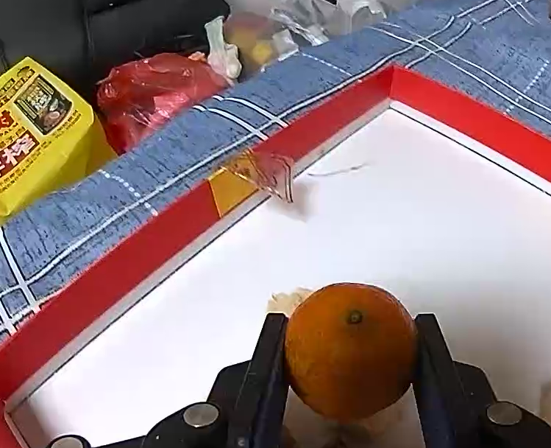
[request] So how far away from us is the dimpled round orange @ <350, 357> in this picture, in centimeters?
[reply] About 9.5 centimeters.
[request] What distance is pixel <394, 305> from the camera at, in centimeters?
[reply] About 10.4 centimeters.
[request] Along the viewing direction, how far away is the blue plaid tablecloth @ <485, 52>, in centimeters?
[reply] About 30.6 centimeters.
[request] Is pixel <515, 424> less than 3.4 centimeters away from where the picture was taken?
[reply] Nope.
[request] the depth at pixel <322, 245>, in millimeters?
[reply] About 194 millimeters.
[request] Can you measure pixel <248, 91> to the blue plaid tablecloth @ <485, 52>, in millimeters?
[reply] About 189 millimeters.
